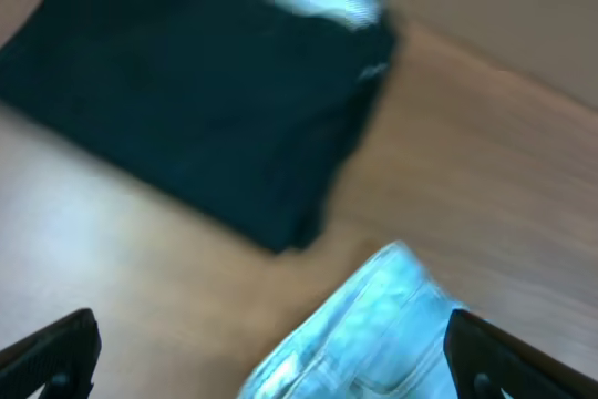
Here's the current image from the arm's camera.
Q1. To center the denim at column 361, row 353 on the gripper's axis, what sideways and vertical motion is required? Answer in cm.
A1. Aligning the claw with the denim at column 361, row 353 in the gripper's frame takes 7.2 cm to the right and 17.2 cm down.

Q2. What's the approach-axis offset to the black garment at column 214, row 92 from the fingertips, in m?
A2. That'd be 0.211 m.

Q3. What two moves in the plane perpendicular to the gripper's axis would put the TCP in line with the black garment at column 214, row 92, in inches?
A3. To center the black garment at column 214, row 92 on the tool axis, the gripper moves 1.8 in to the left and 1.0 in up.

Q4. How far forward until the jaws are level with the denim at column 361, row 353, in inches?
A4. It's 5.5 in.

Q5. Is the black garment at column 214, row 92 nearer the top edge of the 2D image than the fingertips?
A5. Yes.

